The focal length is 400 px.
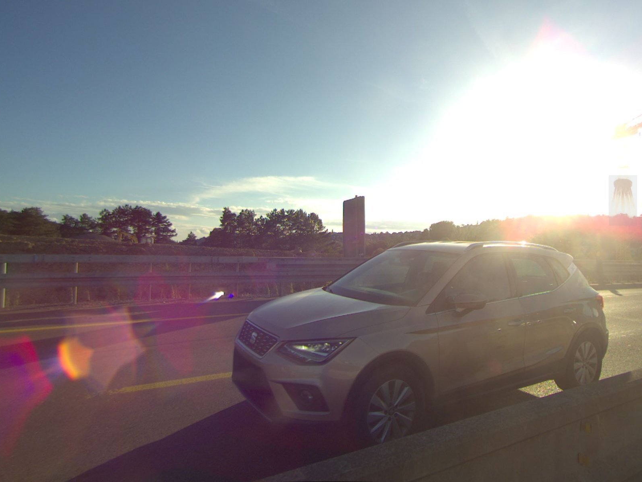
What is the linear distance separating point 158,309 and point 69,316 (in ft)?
5.13

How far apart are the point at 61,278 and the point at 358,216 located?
28.1ft

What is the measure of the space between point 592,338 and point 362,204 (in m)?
9.77

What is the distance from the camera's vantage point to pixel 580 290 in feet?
13.4

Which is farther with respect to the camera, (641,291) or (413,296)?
(641,291)

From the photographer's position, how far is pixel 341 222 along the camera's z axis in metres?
14.3

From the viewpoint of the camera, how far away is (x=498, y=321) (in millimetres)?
3346

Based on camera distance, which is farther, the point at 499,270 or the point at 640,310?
the point at 640,310

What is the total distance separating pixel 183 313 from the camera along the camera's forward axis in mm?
8051

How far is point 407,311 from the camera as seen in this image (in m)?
3.19

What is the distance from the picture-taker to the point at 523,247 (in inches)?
154

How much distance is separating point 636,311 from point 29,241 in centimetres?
1974

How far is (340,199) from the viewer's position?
14371 mm

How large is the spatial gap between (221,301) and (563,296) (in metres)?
7.59

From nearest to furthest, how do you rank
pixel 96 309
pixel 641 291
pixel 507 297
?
1. pixel 507 297
2. pixel 96 309
3. pixel 641 291

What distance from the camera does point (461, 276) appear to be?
4635mm

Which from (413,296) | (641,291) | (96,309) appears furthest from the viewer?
(641,291)

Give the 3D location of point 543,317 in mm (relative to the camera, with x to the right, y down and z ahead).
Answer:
(2112, 692, 3690)

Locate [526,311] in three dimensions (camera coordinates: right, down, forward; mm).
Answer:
(1846, 603, 3493)

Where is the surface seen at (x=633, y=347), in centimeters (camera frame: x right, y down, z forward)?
(474, 155, 586)

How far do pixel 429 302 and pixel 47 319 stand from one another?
7.12 m

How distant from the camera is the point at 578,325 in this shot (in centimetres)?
381

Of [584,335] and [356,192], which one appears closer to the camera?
[584,335]
